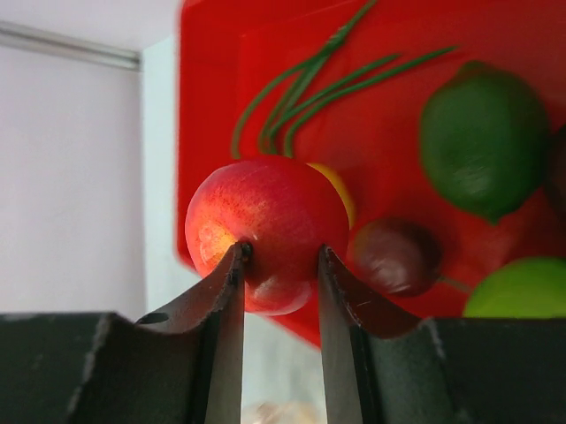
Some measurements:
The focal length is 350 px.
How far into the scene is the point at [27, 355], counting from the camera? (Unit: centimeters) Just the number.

3.2

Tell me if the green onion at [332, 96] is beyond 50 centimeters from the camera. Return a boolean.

false

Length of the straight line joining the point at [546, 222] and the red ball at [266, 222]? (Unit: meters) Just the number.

0.179

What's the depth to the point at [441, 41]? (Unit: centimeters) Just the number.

25.3

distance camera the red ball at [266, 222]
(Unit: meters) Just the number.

0.144

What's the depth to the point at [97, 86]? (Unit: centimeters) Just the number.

64.0

